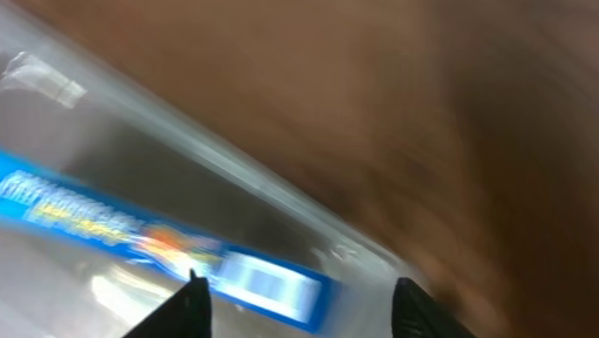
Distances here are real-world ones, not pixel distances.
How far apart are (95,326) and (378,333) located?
19.8 cm

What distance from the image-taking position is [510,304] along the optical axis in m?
0.278

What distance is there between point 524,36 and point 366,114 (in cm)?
15.2

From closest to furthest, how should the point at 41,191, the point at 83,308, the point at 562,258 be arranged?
1. the point at 41,191
2. the point at 83,308
3. the point at 562,258

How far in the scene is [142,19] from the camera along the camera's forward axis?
0.976 feet

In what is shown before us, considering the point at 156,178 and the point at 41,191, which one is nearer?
the point at 41,191

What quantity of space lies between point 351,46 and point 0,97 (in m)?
0.269

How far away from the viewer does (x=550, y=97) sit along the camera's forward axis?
1.001 ft

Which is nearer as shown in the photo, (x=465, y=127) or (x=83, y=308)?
(x=83, y=308)

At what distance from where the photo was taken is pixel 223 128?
287 millimetres

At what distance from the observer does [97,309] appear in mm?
263

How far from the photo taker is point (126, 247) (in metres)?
0.174

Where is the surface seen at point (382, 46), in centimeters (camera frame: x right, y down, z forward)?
(6.7, -9.8, 30.4)

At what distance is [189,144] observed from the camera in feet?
0.932

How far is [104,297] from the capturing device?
0.265 metres

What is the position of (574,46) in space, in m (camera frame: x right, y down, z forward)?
(0.230, -0.102, 0.313)

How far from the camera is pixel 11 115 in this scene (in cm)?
28.1

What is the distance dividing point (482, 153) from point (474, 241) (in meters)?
0.068

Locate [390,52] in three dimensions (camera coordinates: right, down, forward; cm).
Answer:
(7.3, -9.3, 30.4)

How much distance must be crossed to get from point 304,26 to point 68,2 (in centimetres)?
18.6

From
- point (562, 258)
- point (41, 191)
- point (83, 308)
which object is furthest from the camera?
point (562, 258)

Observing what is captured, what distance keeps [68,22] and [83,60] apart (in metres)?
0.034
